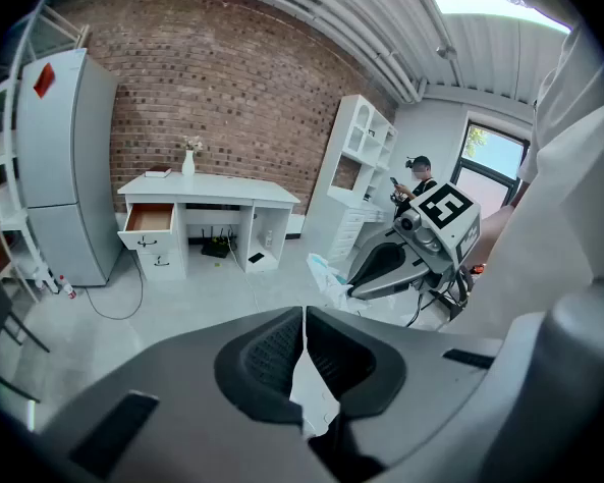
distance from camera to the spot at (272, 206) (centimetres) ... 130.7
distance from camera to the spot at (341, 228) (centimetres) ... 183.8
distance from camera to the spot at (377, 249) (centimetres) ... 20.1
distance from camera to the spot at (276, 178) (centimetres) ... 182.5
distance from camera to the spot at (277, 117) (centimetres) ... 141.4
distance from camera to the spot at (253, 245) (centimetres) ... 176.2
